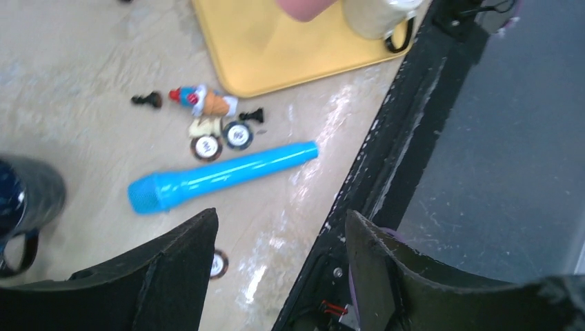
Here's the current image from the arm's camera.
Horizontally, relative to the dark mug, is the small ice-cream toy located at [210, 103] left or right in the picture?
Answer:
right
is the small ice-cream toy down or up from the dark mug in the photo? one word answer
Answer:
up
